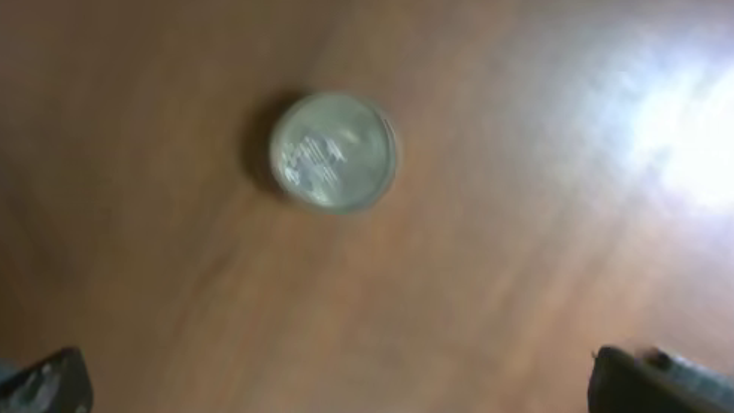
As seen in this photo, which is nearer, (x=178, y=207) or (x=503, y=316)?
(x=178, y=207)

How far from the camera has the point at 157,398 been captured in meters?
0.368

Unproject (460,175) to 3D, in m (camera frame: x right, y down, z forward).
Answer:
(0.064, -0.022, 0.339)

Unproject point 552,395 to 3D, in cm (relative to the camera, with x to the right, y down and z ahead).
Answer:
(14.2, 14.5, 38.0)

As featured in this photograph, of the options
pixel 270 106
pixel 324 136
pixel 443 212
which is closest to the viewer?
pixel 324 136

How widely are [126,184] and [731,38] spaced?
0.420 metres

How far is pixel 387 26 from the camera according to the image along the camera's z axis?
1.031 feet

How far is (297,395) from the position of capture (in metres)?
0.372

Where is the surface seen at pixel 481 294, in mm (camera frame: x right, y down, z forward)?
(83, 64, 359)

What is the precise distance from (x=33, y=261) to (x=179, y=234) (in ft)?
0.365

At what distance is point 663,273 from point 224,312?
0.321 meters

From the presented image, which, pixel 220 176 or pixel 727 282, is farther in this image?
pixel 727 282

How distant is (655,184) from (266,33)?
0.941ft

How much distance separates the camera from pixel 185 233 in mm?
340

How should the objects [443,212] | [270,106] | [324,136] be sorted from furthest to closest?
[443,212] > [270,106] > [324,136]

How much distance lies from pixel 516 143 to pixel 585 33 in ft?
0.273

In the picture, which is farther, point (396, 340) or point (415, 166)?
point (396, 340)

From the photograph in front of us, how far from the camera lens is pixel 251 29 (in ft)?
1.019

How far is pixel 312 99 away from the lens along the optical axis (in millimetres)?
292

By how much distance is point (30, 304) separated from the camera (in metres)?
0.347

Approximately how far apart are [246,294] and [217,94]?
0.144 m

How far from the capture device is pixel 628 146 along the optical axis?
1.112 ft

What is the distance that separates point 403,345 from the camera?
0.366 m
